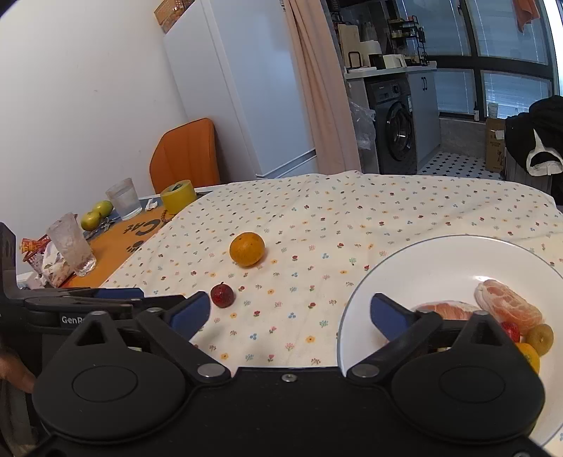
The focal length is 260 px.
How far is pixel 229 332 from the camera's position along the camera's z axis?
0.802 feet

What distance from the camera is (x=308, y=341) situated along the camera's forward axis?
0.216 metres

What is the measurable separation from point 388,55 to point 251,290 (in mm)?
1962

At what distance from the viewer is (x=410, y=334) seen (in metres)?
0.073

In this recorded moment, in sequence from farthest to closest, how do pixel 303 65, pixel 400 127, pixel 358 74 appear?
pixel 400 127, pixel 358 74, pixel 303 65

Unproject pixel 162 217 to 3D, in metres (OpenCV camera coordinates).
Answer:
(-0.292, -0.034, 0.556)

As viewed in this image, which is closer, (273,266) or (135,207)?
(273,266)

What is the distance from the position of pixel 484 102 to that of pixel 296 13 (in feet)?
6.606

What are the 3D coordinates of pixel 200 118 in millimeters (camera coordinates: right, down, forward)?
(-441, -561, 1159)

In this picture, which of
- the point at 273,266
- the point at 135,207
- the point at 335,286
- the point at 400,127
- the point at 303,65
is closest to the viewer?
the point at 335,286

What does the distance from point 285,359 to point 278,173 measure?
38.33 inches

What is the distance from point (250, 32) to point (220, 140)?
514mm

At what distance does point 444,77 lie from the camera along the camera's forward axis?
1.935 metres

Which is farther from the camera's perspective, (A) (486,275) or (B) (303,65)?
(B) (303,65)

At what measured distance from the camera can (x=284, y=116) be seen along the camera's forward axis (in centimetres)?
105.7

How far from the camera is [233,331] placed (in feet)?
0.801

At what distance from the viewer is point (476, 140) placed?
193.8 cm

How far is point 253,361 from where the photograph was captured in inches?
8.23

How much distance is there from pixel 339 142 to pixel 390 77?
2.592 ft

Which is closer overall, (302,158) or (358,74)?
(302,158)

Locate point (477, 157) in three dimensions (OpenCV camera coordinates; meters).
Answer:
(1.839, -0.733, 2.013)

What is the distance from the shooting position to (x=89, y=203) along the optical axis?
1025 mm

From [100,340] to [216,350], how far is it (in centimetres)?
17.5
